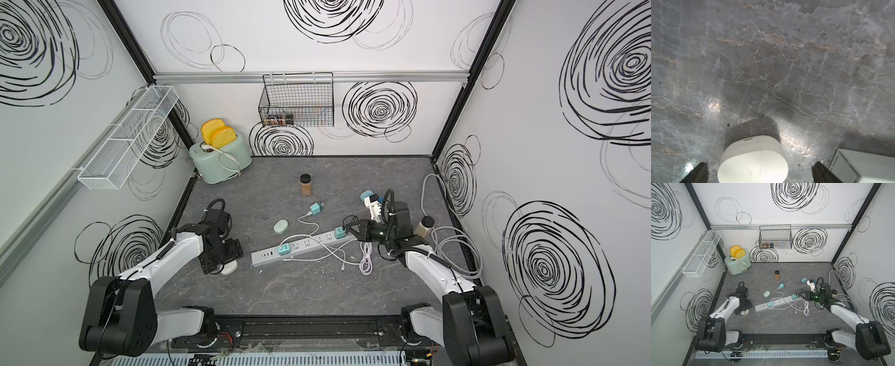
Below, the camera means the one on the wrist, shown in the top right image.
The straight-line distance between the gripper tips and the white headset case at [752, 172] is 1.3 cm.
